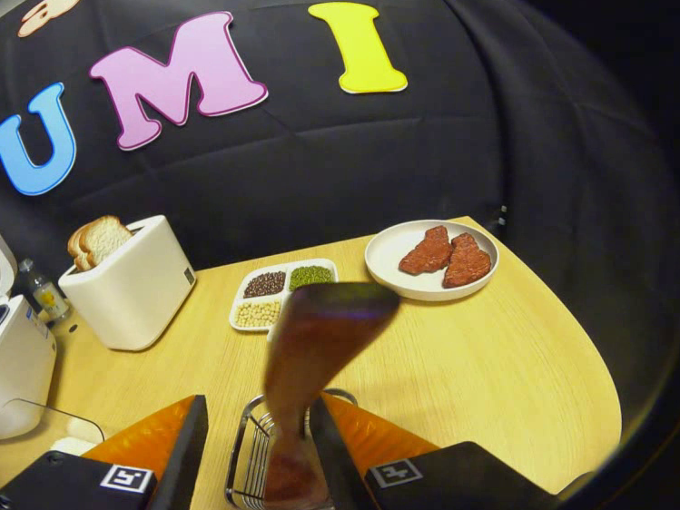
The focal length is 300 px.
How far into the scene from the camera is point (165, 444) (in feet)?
0.237

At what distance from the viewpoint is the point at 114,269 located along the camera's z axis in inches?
11.60

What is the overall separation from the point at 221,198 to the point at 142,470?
1.972 feet

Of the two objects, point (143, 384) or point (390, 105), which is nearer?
point (143, 384)

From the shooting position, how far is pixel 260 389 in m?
0.269

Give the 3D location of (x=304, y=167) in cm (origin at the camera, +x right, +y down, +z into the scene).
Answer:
(-6.5, -20.6, 58.2)

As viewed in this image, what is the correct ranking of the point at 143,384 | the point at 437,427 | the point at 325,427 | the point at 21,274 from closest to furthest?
the point at 325,427 < the point at 437,427 < the point at 143,384 < the point at 21,274

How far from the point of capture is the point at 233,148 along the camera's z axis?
1.748 ft

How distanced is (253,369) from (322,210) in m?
0.429

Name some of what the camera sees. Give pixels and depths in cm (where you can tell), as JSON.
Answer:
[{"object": "wooden spoon", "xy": [310, 363]}, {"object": "wooden counter", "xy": [471, 371], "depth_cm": 25.0}, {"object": "plate", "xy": [393, 249], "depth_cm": 46.1}, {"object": "white toaster", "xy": [130, 285], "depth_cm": 31.7}, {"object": "wire chopstick holder", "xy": [252, 471]}]

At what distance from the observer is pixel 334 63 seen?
49.0 cm

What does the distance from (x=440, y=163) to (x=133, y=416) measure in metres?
0.780

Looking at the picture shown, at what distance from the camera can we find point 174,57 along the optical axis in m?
0.404

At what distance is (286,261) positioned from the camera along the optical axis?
511 millimetres

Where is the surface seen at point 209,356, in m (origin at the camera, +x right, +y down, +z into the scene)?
(-0.159, 0.147, 0.322)

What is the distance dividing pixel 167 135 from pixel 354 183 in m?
0.417

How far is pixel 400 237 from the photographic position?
0.480 meters

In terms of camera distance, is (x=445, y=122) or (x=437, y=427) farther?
(x=445, y=122)
